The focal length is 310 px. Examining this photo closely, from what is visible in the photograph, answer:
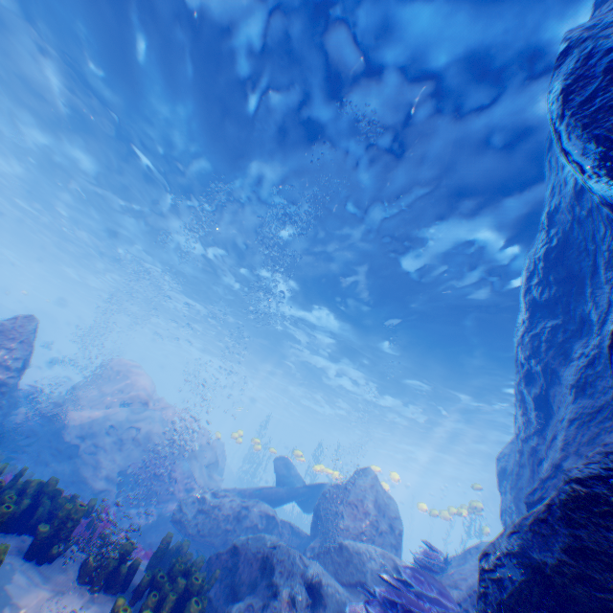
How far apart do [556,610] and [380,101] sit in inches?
384

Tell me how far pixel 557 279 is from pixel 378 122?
6.04 meters

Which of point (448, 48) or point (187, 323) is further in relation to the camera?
point (187, 323)

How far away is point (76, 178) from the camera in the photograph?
1812 cm

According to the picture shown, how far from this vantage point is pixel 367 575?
6641mm

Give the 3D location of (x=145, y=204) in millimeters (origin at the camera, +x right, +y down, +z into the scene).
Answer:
(-9124, -5767, 17328)

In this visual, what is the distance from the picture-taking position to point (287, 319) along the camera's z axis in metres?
22.5

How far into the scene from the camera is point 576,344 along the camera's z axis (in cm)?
613

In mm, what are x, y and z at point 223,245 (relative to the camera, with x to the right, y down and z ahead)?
(-4739, -3479, 17531)

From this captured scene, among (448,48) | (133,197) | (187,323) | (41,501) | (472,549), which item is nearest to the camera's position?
(41,501)

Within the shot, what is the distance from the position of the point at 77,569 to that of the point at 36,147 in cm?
2142

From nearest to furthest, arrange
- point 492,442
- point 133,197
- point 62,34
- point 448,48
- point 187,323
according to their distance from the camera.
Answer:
point 448,48 → point 62,34 → point 133,197 → point 492,442 → point 187,323

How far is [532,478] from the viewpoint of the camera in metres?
7.50

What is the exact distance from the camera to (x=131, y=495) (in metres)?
11.5

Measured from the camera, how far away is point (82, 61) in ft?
36.0

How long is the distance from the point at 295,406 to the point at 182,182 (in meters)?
43.1

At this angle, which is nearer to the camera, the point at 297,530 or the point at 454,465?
the point at 297,530

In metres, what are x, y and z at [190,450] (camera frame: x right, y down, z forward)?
(-5.67, 7.02, 14.92)

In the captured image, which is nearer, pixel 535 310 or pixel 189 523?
pixel 535 310

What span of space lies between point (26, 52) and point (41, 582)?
16996 mm

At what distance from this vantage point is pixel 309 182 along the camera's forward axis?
1127cm

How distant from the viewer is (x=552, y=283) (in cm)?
705

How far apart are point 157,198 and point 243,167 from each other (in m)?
7.01
